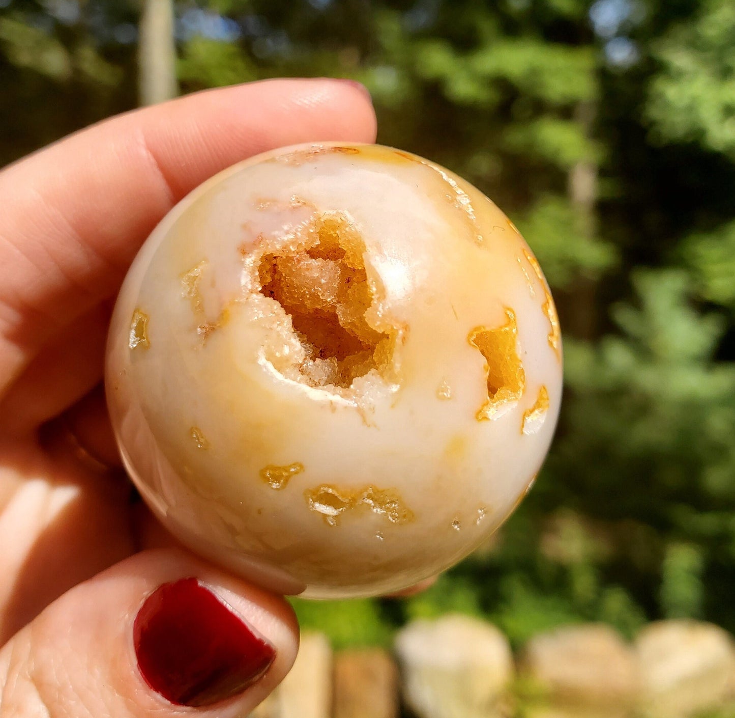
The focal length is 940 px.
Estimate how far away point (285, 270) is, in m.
0.115
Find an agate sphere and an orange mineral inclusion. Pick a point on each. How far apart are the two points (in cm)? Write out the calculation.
Agate sphere: at (333, 368), depth ≈ 11.3 cm
Orange mineral inclusion: at (500, 365), depth ≈ 11.7 cm
Offset across the image ≈ 2.1 cm
Depth offset = 11.7 - 11.3 = 0.4 cm
Total distance = √(offset across the image² + depth offset²) = √(2.1² + 0.4²) = 2.1 cm
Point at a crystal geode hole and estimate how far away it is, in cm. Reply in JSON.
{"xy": [328, 304], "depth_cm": 11.5}
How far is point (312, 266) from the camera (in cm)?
11.5
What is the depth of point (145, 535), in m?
0.172
